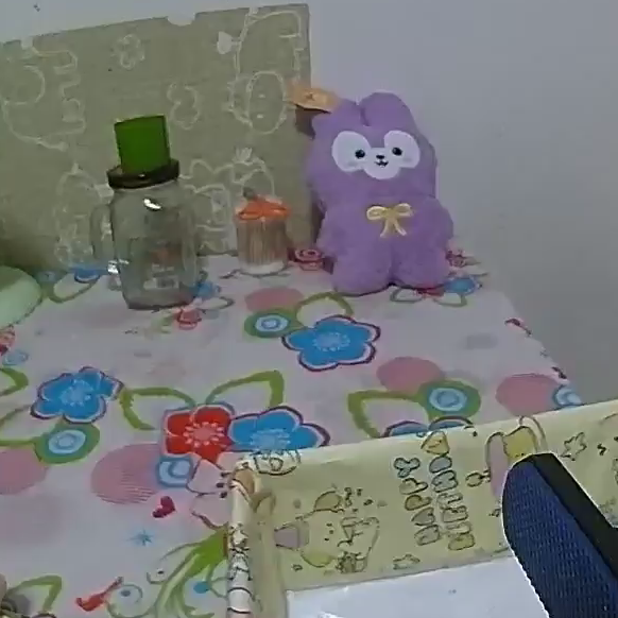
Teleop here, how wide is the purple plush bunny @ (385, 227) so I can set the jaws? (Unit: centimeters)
I'd estimate 12.0 centimeters.
